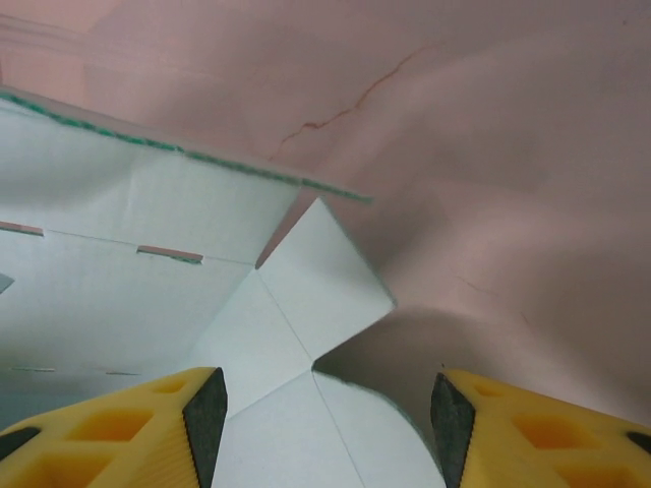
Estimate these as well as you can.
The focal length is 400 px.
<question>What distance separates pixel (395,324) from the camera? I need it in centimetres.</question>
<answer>13.0</answer>
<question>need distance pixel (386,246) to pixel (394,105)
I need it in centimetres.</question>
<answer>4.4</answer>
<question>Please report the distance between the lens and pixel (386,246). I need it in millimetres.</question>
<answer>129</answer>
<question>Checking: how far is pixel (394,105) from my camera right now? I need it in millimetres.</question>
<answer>121</answer>
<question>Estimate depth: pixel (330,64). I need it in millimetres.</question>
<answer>136</answer>
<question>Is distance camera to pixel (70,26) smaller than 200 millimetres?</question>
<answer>No.</answer>
